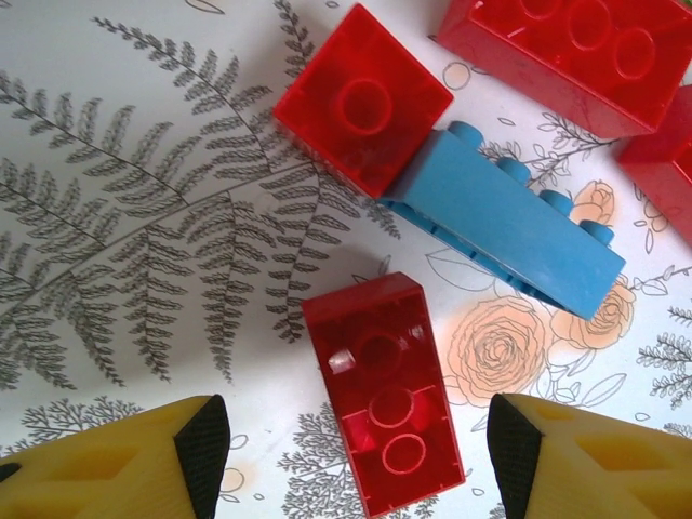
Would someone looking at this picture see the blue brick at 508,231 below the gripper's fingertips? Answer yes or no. No.
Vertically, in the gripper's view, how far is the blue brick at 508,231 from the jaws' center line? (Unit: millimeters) In the eye-in-hand camera, the up/down gap between the gripper's aim and the blue brick at 508,231 is 33 mm up.
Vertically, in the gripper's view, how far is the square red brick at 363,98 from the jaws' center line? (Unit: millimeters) In the eye-in-hand camera, the up/down gap between the gripper's aim and the square red brick at 363,98 is 63 mm up.
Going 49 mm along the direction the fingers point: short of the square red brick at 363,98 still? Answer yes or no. no
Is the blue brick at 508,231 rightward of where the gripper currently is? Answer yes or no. yes
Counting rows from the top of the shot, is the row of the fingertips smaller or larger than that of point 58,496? The row number is smaller for the fingertips.
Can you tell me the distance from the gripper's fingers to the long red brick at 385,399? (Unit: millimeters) The distance separating the long red brick at 385,399 from the fingertips is 22 mm.
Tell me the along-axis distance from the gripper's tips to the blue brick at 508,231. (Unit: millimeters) Projected onto the approach axis, the distance from the fingertips to the blue brick at 508,231 comes to 26 mm.
